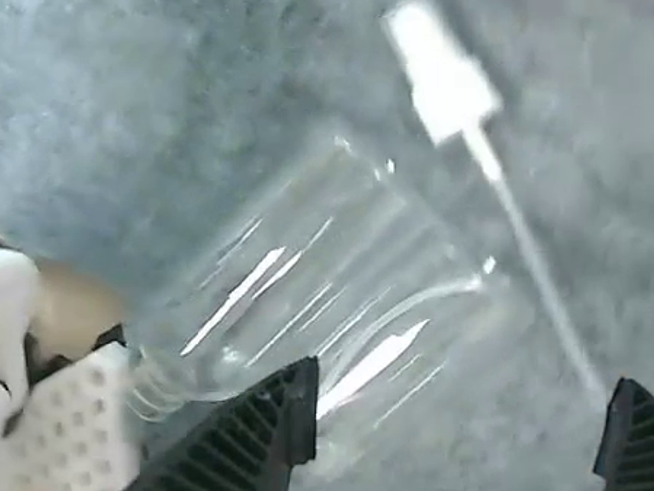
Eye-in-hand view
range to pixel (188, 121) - 233 mm
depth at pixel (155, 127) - 236 mm
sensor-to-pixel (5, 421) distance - 220 mm
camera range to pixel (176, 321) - 238 mm
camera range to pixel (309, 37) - 224 mm
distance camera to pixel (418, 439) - 225 mm
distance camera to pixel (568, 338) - 212 mm
